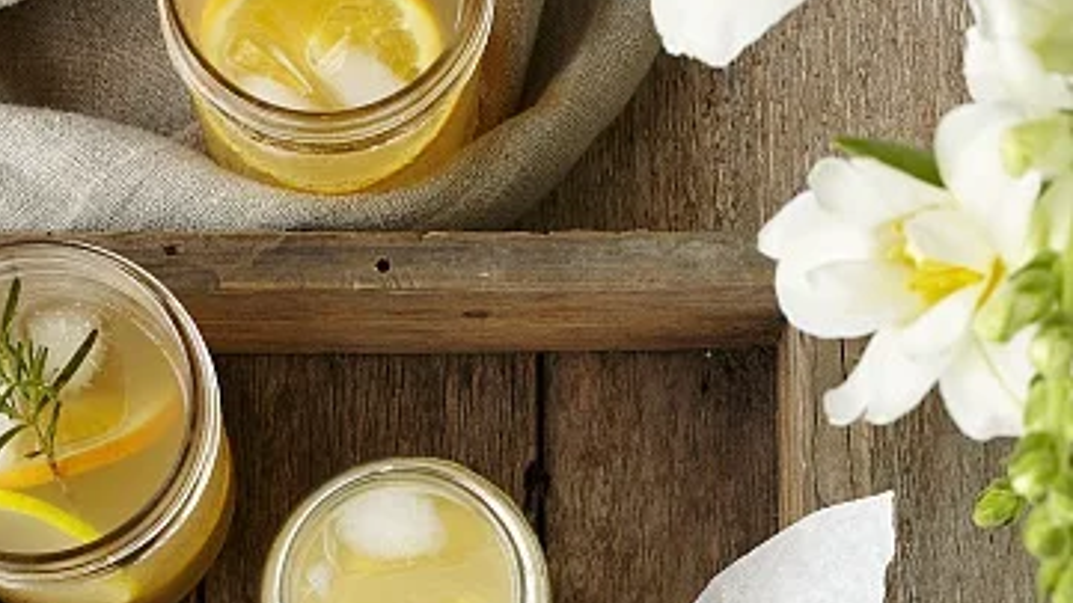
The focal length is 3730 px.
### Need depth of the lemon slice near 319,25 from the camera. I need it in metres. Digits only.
0.881

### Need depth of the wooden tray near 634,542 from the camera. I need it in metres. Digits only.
0.922

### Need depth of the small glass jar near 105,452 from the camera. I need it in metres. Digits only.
0.854

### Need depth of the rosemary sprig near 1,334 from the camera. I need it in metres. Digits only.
0.836

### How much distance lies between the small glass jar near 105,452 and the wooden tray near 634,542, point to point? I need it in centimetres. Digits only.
14.4

